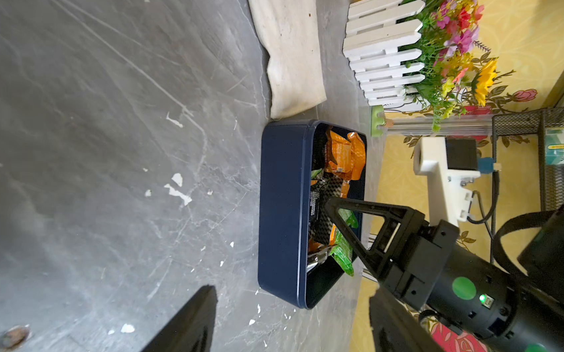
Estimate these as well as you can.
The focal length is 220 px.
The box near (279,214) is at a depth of 227mm.
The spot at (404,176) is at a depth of 711mm.
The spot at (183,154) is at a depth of 169mm.
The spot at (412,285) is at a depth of 161mm.
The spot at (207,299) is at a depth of 95mm.
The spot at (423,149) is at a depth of 206mm.
